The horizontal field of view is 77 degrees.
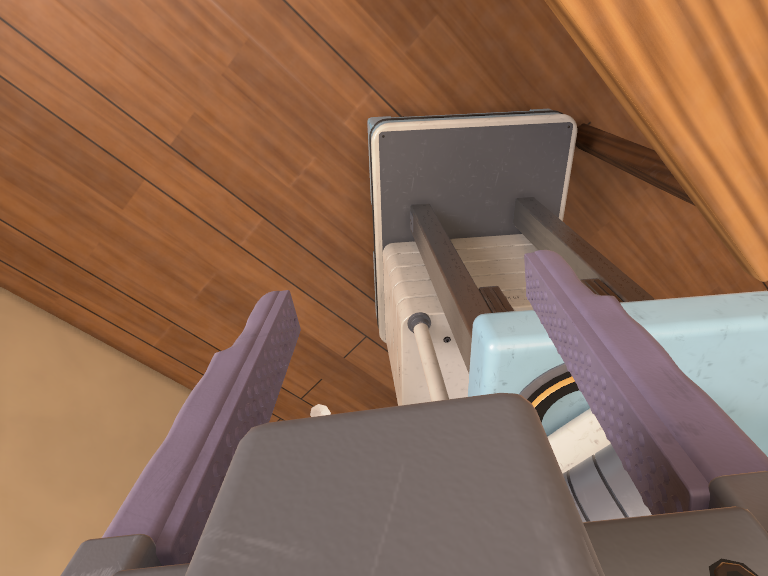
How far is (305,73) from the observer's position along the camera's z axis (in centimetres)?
134.7

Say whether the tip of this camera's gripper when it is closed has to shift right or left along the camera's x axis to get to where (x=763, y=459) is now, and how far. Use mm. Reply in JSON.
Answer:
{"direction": "right", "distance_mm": 50}

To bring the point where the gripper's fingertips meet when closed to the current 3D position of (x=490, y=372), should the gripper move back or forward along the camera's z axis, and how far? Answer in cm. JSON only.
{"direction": "forward", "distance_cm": 20.0}

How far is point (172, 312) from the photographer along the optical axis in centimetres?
166.5

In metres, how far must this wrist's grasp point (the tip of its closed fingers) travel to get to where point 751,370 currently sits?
0.377

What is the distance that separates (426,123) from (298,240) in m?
0.590

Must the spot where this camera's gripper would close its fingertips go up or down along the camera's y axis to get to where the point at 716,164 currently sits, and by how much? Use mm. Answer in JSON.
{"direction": "up", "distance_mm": 199}

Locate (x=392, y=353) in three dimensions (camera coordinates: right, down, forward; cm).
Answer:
(2.3, 18.0, 131.9)

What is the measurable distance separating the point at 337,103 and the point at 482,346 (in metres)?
1.196

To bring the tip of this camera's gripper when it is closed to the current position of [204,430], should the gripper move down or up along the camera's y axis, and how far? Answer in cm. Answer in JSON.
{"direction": "down", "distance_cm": 2.9}

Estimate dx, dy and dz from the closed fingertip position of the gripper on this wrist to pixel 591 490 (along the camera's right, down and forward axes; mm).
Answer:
(122, 126, 133)

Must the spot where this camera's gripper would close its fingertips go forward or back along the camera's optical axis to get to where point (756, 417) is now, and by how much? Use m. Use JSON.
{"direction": "forward", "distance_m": 0.255}

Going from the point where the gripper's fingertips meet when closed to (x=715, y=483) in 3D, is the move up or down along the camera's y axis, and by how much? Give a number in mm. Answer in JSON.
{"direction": "down", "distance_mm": 27}

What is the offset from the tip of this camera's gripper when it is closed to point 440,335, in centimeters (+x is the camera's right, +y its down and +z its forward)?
(11.8, 10.4, 90.0)

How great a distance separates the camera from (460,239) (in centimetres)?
138.5

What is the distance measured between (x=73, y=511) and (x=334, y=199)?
3.658 feet

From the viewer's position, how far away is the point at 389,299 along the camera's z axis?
1.293 metres

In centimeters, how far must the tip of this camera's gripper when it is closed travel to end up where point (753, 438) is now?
44.5

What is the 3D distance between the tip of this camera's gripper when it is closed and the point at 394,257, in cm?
112.9

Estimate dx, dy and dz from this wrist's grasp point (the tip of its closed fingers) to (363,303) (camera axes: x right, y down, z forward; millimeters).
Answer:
(-82, 54, 1559)
